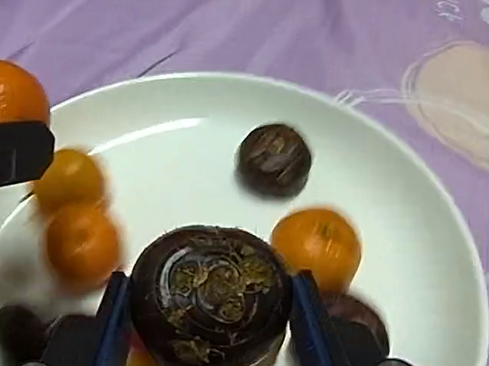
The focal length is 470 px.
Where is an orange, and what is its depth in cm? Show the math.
Pixel: (317, 240)
Edge pixels: (281, 220), (356, 270)
Apparent size = √((356 - 281)² + (270 - 220)²) = 90 px
True size ≈ 3.8 cm
Depth = focal length · true size / apparent size = 470 · 3.8 / 90 = 19.8 cm
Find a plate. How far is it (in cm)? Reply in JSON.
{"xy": [168, 137], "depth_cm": 27.2}
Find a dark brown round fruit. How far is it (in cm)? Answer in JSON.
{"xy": [211, 295], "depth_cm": 10.8}
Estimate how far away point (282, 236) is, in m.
0.196
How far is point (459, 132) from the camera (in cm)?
28.6
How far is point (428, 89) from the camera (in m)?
0.319
